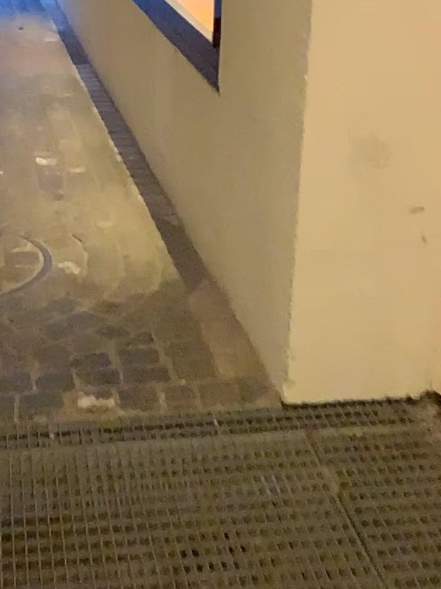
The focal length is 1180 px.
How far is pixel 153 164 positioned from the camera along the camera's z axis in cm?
415

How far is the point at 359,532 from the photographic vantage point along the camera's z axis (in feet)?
7.21

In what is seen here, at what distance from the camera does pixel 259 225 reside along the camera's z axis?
267 cm

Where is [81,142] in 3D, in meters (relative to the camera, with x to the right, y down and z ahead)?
(-0.53, -0.58, 4.47)

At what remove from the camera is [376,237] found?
2.52 m

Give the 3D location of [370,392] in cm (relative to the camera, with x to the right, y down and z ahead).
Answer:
(33, 22, 266)

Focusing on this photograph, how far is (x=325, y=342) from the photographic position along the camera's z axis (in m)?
2.58

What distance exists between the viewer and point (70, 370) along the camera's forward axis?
8.97 ft

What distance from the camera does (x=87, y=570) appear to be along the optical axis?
205cm

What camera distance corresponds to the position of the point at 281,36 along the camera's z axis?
2.47m

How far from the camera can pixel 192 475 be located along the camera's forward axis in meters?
2.37
